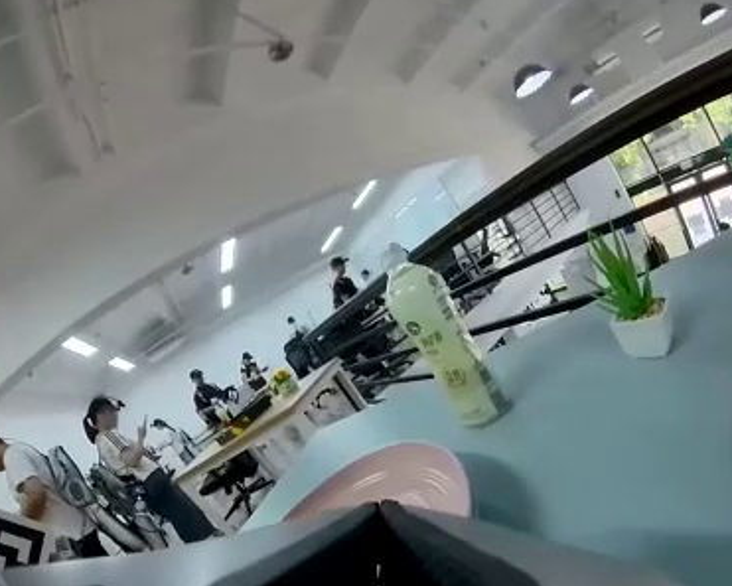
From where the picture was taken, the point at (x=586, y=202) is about 5.68 m away.
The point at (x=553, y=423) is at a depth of 0.23 m.
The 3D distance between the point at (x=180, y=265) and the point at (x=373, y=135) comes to 2.71 m.
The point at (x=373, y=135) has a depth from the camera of 3.68 m.
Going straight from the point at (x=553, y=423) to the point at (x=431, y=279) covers 0.18 m.
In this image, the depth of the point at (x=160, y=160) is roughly 2.41 m.
